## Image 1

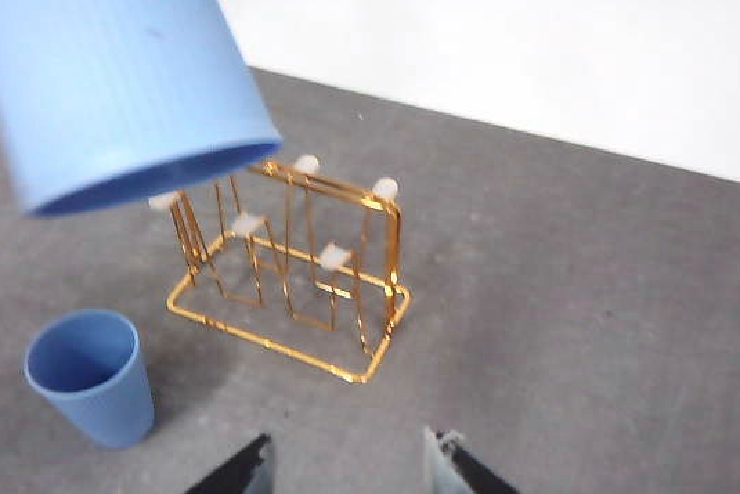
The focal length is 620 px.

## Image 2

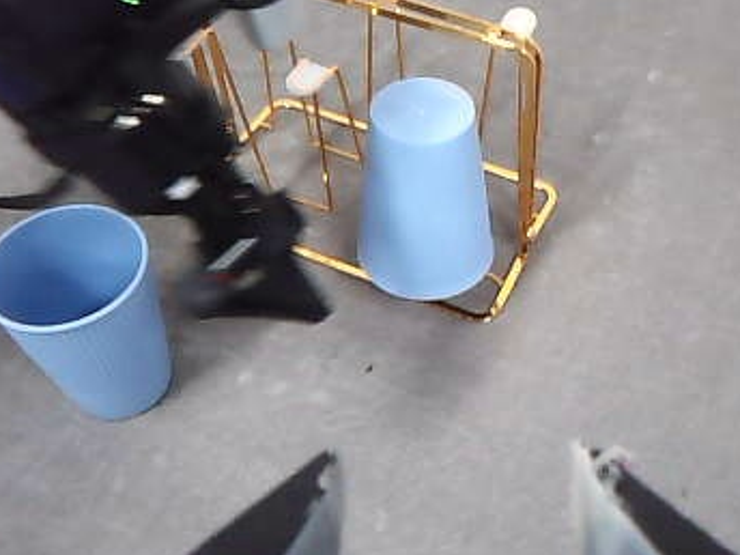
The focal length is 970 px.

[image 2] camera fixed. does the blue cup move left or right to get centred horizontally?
right
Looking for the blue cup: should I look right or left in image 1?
left
